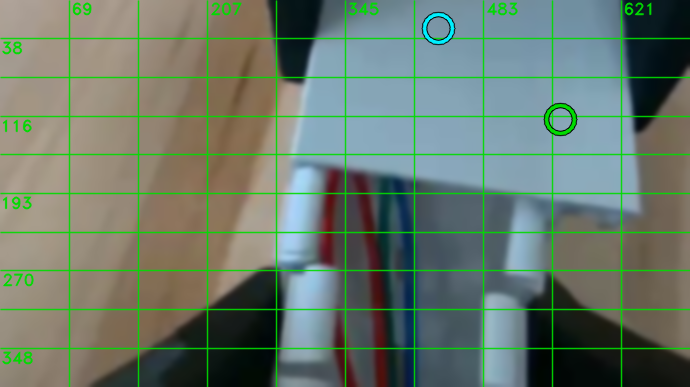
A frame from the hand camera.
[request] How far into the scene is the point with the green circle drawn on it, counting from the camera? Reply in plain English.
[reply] Relative to the camera, the point with the green circle drawn on it sits at a depth of 76 millimetres.
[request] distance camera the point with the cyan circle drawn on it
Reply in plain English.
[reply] Looking through the camera, the point with the cyan circle drawn on it is about 80 millimetres away.
